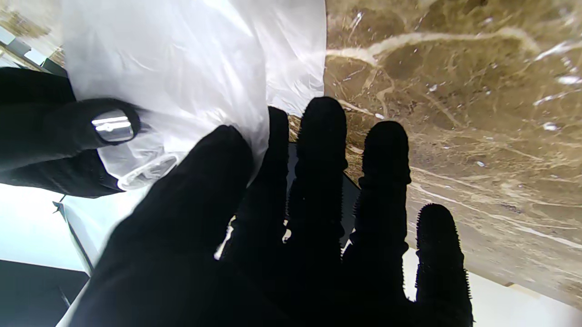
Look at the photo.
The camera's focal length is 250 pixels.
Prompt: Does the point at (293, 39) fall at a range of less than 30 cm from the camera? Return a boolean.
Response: True

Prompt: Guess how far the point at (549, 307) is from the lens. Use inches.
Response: Roughly 15.5 in

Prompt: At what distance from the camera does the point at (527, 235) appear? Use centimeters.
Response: Roughly 20.8 cm

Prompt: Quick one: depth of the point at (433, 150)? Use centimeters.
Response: Roughly 16.5 cm

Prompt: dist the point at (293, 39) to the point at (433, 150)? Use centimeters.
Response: Roughly 11.3 cm

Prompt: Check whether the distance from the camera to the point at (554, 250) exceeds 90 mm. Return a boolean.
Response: True

